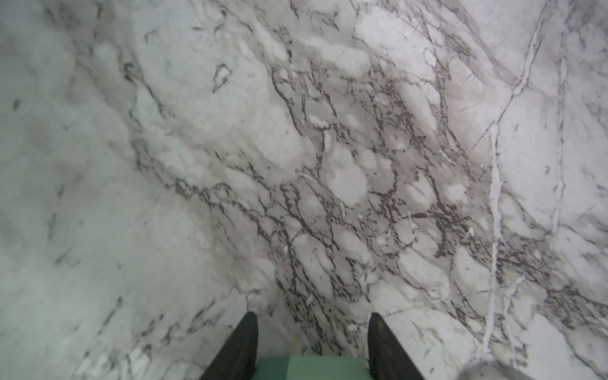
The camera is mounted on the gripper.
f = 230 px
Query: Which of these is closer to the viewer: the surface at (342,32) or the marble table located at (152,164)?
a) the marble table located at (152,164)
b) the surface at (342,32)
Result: a)
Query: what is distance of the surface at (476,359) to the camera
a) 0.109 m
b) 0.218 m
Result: a)
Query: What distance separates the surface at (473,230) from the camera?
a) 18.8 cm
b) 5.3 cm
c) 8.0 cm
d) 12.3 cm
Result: d)
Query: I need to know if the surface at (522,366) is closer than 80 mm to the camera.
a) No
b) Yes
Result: a)
